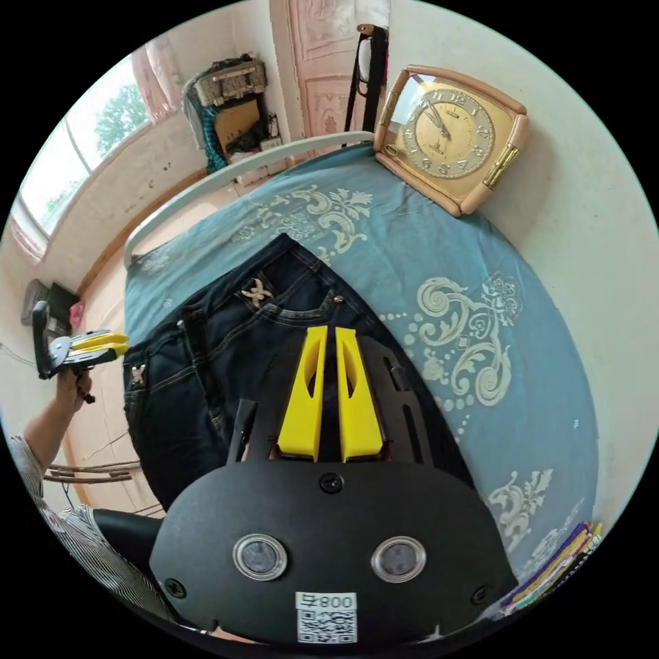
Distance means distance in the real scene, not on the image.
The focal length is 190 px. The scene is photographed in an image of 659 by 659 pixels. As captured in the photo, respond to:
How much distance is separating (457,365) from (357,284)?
0.648 ft

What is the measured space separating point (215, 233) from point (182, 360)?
0.940 feet

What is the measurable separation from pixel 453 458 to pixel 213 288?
44.8cm

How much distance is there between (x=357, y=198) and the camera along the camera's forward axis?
35.8cm

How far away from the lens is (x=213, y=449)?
0.215 meters

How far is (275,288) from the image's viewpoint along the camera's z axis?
281mm

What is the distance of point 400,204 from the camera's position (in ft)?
1.141

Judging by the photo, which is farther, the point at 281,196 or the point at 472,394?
the point at 281,196

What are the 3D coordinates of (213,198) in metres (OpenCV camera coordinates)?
(-1.048, -1.194, 1.228)

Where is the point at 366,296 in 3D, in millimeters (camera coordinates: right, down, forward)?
(51, -60, 288)

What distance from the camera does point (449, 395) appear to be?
0.236 m

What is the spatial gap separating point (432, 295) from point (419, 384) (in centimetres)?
14.7

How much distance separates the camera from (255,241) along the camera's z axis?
13.14 inches

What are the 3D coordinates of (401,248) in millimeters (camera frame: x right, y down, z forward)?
(124, -158, 313)

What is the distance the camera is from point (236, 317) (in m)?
0.267

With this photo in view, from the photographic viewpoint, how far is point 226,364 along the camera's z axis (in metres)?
0.244

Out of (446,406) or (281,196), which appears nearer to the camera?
(446,406)

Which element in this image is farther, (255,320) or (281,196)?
(281,196)

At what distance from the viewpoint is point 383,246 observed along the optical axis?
0.315 metres

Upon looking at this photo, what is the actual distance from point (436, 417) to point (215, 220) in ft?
1.909

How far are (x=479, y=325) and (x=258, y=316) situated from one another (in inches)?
13.87
